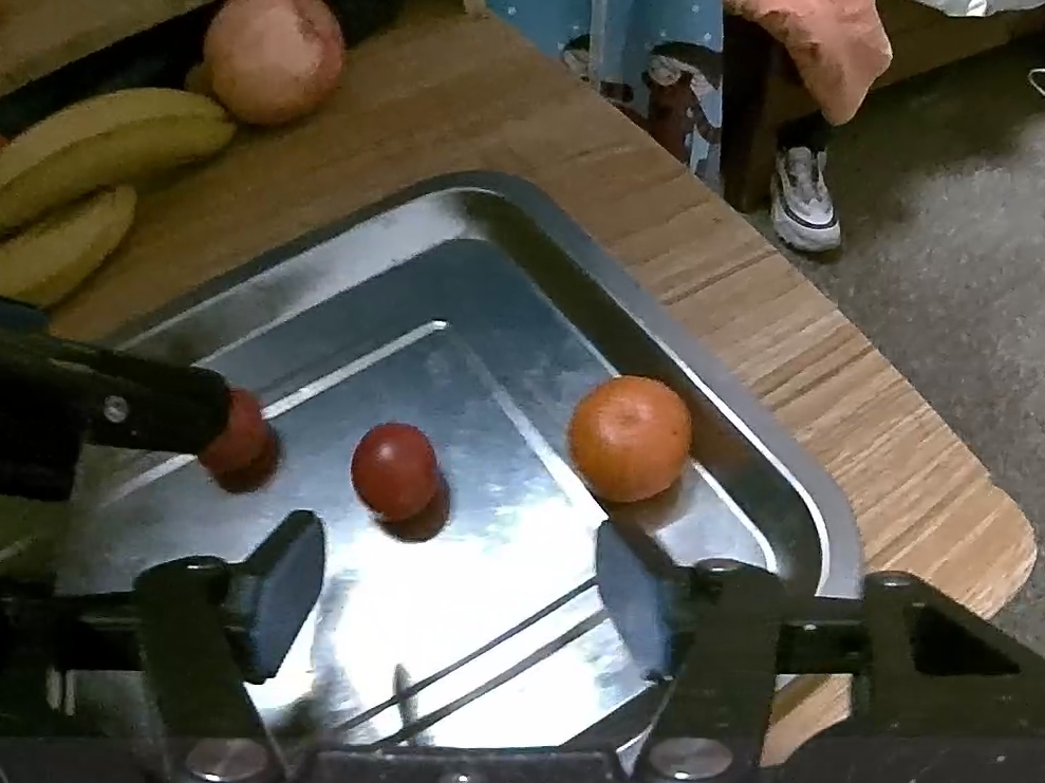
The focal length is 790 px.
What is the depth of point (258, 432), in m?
0.225
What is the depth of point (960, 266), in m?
1.160
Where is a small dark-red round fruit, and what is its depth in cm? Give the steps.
Location: (395, 469)
Edge pixels: (363, 438), (430, 504)
Span in pixels = √((430 - 363)² + (504 - 438)²) = 94 px
Real span ≈ 2.5 cm
Depth = focal length × real span / span in pixels = 790 × 2.5 / 94 = 21.0 cm
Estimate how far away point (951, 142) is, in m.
1.339
